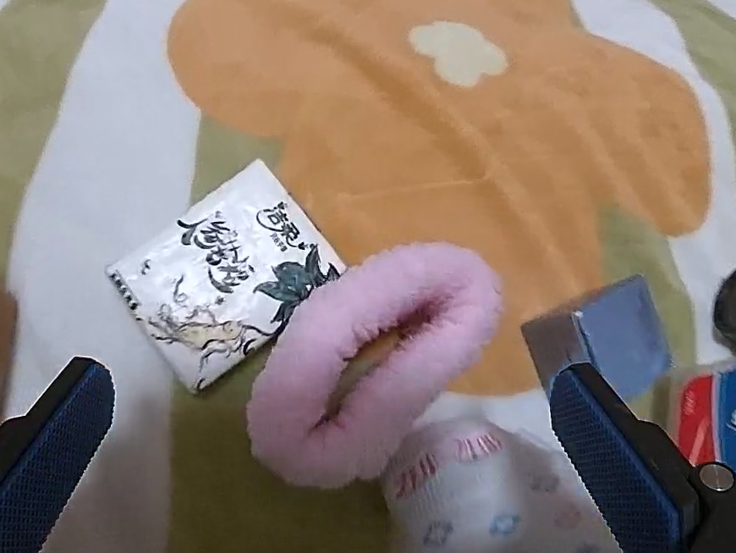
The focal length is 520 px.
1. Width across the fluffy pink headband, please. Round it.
My estimate is 4 cm.
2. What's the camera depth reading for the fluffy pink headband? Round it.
It's about 13 cm away.
